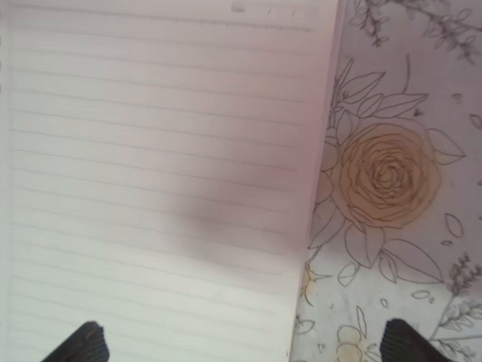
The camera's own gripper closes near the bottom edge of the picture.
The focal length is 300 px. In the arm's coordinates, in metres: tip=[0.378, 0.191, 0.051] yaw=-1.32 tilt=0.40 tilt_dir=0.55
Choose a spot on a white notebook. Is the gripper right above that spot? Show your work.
White notebook: at (149, 118)
Going straight down, the gripper lands at: (254, 285)
Offset right in the picture ~ -0.047 m
Offset up in the picture ~ 0.068 m
Picture right, in the arm's axes = (cos(yaw), sin(yaw)) = (cos(-1.32), sin(-1.32)) = (0.248, -0.969)
Picture up, in the arm's axes = (-sin(yaw), cos(yaw)) = (0.969, 0.248)
Move = offset right * picture right + offset up * picture up = -0.047 * (0.248, -0.969) + 0.068 * (0.969, 0.248) = (0.054, 0.062) m
New position = tip + move = (0.378, 0.191) + (0.054, 0.062) = (0.432, 0.253) m
Length of the move = sqrt(0.054**2 + 0.062**2) = 0.082 m
Lined up (within 0.02 m)? 0.082 >= 0.02, so no
